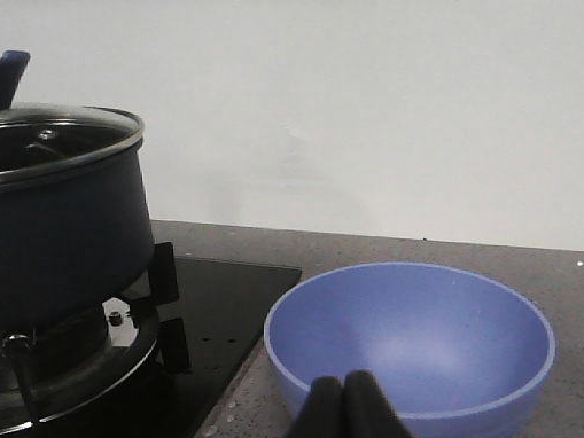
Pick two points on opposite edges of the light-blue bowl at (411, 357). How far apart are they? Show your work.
True size ≈ 14.6 cm
Opposite edges: (275, 304), (535, 400)
Apparent size = √((535 - 275)² + (400 - 304)²) = 277 px
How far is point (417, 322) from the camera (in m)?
0.360
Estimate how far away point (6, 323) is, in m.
0.296
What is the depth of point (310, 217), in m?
0.624
